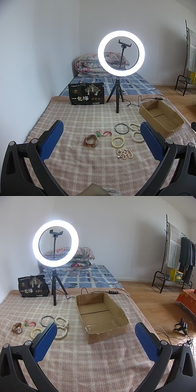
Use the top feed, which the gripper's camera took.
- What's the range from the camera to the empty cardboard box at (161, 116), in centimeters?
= 46.6
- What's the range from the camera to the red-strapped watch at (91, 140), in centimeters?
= 37.8
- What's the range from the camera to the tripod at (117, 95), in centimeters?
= 54.9
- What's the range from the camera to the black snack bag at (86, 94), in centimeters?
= 60.4
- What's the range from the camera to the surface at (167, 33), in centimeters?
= 118.5
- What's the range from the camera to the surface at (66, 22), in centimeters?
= 78.8
